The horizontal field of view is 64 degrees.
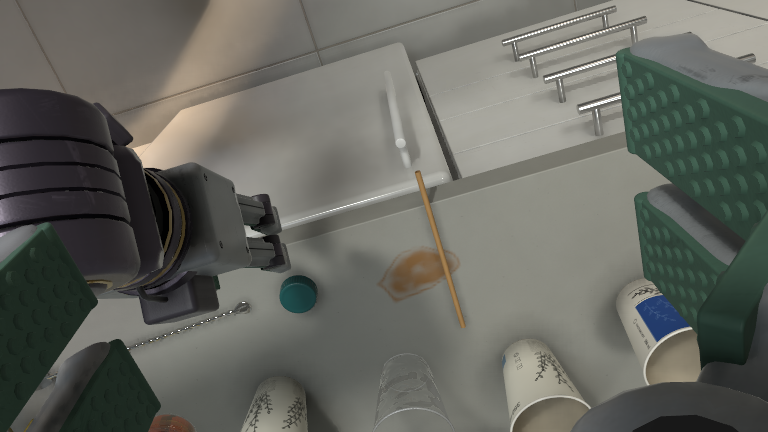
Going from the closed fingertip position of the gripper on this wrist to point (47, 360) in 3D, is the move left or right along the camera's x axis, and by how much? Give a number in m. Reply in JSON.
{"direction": "left", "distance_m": 0.055}

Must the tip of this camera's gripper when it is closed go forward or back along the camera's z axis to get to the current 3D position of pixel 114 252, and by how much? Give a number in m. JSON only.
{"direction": "forward", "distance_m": 0.102}

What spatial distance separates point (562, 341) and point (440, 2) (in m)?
0.950

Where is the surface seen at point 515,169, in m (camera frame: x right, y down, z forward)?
(0.137, -0.048, 0.646)

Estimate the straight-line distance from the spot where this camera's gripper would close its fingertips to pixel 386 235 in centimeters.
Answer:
52.0

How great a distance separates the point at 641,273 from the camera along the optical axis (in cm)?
68.2

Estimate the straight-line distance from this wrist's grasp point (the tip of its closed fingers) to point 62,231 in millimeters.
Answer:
139

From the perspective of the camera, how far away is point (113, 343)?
5.30 inches

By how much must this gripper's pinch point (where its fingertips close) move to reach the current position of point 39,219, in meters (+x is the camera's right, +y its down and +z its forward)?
(-0.115, -0.006, 0.086)

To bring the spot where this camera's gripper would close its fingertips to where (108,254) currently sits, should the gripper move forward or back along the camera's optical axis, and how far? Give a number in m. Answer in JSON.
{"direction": "forward", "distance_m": 0.099}

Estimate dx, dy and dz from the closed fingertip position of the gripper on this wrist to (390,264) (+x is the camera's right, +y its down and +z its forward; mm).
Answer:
(12, 45, 536)

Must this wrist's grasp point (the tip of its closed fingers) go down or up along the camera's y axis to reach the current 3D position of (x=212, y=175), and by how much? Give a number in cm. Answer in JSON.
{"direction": "up", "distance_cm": 2.9}

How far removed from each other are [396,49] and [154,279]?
1110mm

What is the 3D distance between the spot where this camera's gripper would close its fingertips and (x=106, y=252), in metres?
0.138

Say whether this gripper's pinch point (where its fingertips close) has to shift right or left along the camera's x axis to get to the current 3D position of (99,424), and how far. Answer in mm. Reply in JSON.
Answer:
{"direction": "left", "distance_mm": 51}

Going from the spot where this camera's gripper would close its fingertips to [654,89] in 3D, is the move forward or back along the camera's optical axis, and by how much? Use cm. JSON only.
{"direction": "back", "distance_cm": 2.8}

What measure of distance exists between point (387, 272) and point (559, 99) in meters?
0.376

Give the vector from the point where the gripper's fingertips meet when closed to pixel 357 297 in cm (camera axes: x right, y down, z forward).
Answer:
(-2.4, 8.3, 55.2)

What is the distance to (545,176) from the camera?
62.7cm

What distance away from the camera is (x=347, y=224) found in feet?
2.128
